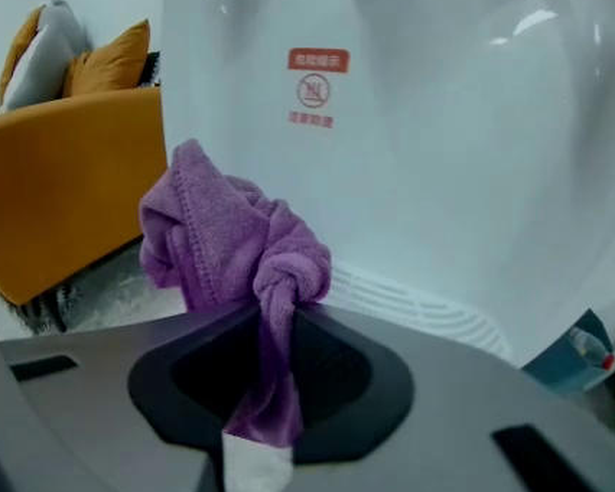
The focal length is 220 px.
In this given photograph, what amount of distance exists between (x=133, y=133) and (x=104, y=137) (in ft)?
0.24

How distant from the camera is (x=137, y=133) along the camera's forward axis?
38.4 cm

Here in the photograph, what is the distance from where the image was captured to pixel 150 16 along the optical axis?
14.67 inches

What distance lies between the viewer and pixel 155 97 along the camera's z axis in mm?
383

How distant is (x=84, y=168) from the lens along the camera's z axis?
31.1 centimetres

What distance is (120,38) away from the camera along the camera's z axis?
0.29 m

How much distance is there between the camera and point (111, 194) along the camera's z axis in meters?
0.40

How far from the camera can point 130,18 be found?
38.8cm

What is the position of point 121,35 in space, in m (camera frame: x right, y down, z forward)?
(-0.500, -0.537, 0.286)

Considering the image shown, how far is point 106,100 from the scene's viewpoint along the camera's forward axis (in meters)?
0.29

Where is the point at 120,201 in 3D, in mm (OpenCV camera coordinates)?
(-467, -89, 430)

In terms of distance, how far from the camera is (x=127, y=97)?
327 mm

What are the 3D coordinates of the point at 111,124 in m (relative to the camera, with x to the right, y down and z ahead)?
(-0.432, -0.245, 0.321)
